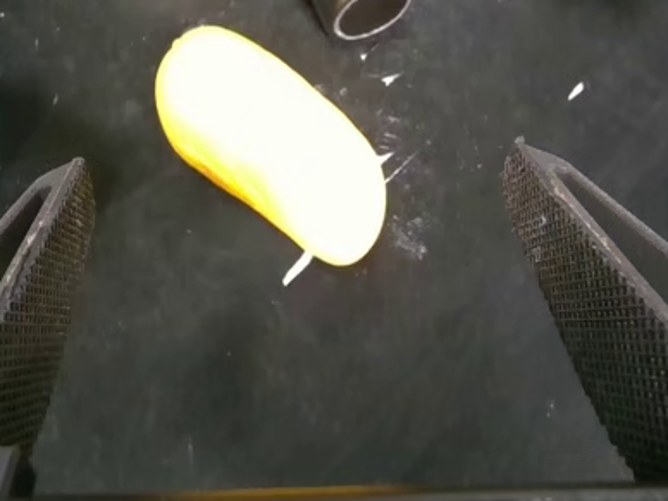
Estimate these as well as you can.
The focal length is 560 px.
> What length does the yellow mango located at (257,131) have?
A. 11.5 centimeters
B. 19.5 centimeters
A.
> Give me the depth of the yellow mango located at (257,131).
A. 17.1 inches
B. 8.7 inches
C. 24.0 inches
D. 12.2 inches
B.
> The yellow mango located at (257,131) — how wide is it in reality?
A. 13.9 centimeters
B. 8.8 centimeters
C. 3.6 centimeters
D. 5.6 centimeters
D.
